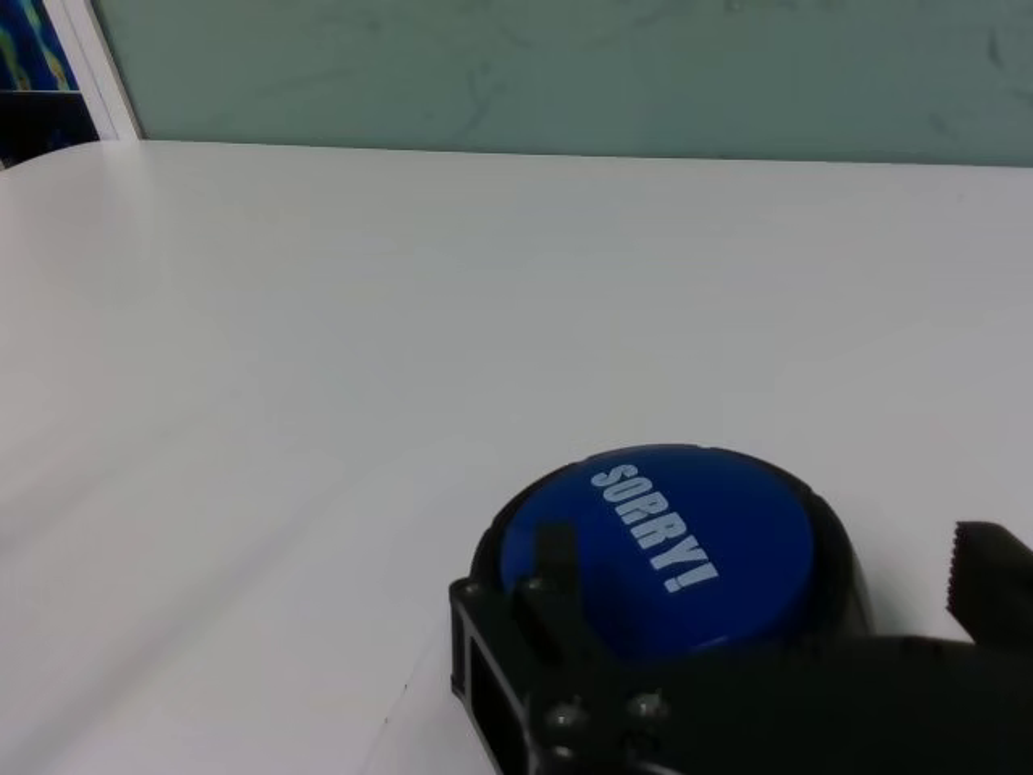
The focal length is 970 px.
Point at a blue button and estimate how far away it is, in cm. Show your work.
Pixel: (662, 573)
Endpoints: (501, 552), (812, 552)
Size in pixels = 812 - 501 = 311 px
Physical size ≈ 5.8 cm
Depth = focal length · physical size / size in pixels = 970 · 5.8 / 311 = 18.1 cm
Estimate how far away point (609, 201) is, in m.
0.457
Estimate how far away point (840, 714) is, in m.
0.111
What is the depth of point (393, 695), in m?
0.216
